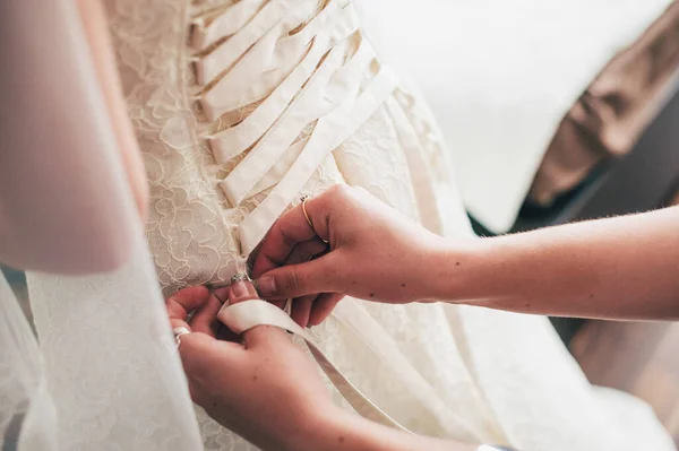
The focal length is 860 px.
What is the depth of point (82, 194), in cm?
47.1
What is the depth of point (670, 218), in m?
0.619
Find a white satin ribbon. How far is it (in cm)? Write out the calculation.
Position in the image: (281, 320)
Edge pixels: (224, 304), (405, 428)
Size in pixels = √((405 - 224)² + (428 - 304)²) = 219 px
Real size ≈ 15.0 cm
Distance from the camera = focal length × real size / size in pixels = 860 × 15.0 / 219 = 58.9 cm
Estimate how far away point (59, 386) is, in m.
0.542
